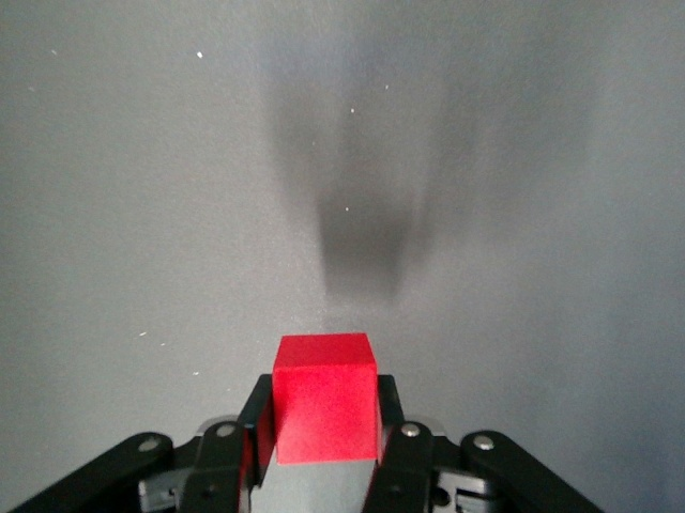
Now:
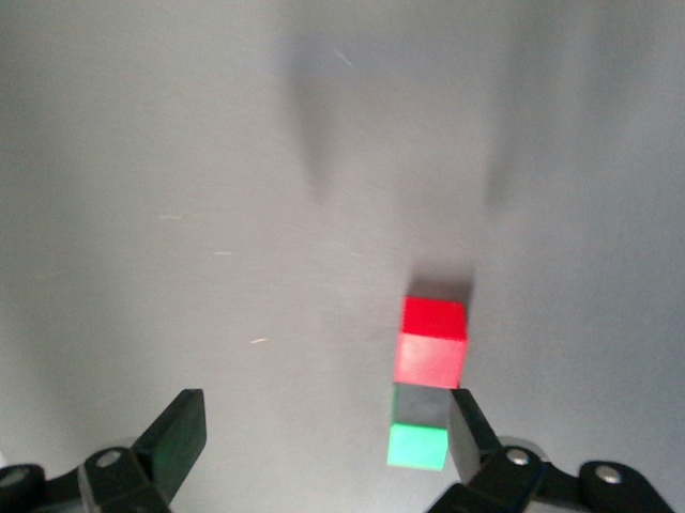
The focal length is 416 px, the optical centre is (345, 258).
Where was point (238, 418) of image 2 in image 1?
out of view
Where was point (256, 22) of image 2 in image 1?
[266, 169]
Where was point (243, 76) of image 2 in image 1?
[245, 214]
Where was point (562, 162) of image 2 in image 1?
[540, 322]
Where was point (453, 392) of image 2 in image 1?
on the gripper
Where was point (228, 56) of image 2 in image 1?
[233, 194]
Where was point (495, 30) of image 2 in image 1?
[491, 206]
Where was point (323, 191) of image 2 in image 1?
[313, 327]
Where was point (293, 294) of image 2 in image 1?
hidden
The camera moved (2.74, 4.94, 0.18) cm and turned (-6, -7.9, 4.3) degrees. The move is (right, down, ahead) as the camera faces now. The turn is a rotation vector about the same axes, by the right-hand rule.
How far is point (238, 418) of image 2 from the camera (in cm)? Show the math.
In image 1: out of view, so can't triangulate
Depth by eye ≈ 30.4 cm
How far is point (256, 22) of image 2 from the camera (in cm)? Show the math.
In image 1: (266, 169)
Lens distortion: small
With the camera's turn undone = (266, 169) rotated by (6, 7.9, -4.3) degrees = (315, 128)
Shift in y = 128 - 22 = 106 px
Pixels from centre = 128 - 258 = -130 px
Depth = (focal length · move down - pixels from centre · move ahead) / shift = (416 · 4.94 - (-130) · 0.18) / 106 = (2055.04 - (-23.4)) / 106 = 2078.44 / 106 = 19.6 cm
